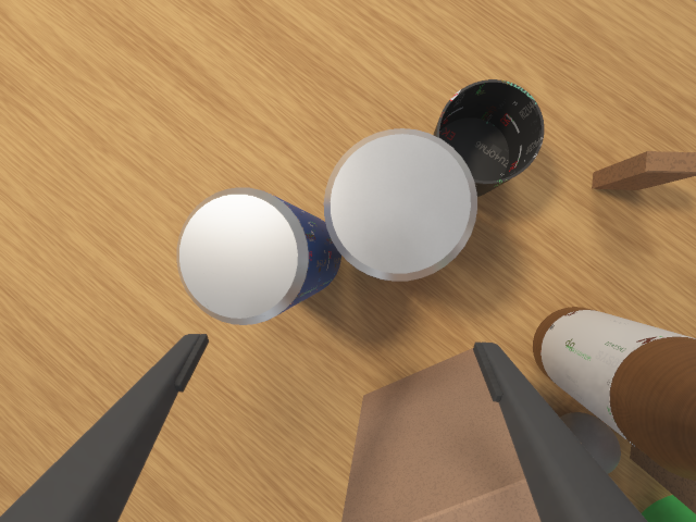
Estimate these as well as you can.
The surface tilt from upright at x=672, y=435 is 30 degrees.
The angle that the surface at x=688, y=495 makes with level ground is 90 degrees.
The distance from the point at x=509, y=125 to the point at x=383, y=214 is 14cm.
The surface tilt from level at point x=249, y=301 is 0 degrees.
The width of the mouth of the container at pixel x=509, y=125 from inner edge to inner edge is 6cm.
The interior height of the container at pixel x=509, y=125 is 5cm.
